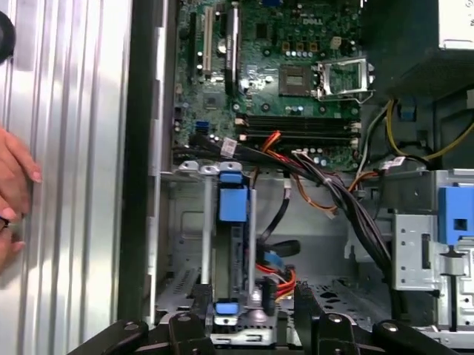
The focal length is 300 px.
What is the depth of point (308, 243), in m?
0.395
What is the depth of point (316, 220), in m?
0.396
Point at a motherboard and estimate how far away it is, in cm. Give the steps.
Pixel: (267, 66)
Opposite edges: (176, 77), (361, 87)
Size in pixels = sqrt((361 - 176)^2 + (87 - 77)^2) = 185 px
True size ≈ 24.0 cm
Depth = focal length * true size / size in pixels = 300 * 24.0 / 185 = 38.9 cm
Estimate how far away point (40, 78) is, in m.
0.401
